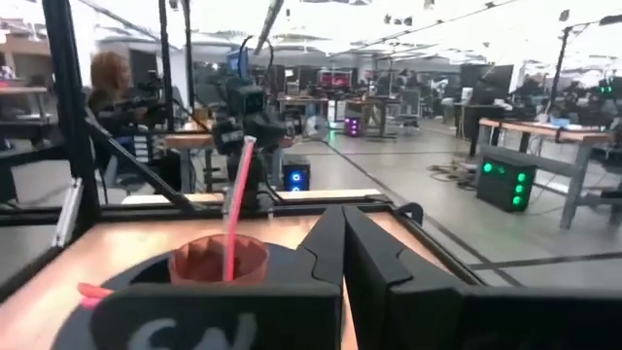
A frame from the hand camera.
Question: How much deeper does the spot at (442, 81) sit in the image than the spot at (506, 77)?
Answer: The additional distance from the camera to the spot at (442, 81), beyond the spot at (506, 77), is 5.7 feet.

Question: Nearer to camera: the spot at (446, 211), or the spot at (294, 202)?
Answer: The nearer to the camera, of the spot at (446, 211) and the spot at (294, 202), is the spot at (294, 202).

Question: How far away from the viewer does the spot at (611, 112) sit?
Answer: From the look of it, the spot at (611, 112) is 9.1 feet from the camera.

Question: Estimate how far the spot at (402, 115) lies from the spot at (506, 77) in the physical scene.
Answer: In the real scene, the spot at (506, 77) and the spot at (402, 115) are separated by 6.4 feet, point to point.

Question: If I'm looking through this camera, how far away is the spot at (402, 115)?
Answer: Seen from the camera, the spot at (402, 115) lies at a depth of 17.4 feet.

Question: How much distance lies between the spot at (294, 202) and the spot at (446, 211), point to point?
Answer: distance from the spot at (294, 202) to the spot at (446, 211) is roughly 8.3 feet

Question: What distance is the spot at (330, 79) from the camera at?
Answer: The z-distance from the camera to the spot at (330, 79) is 17.4 feet.

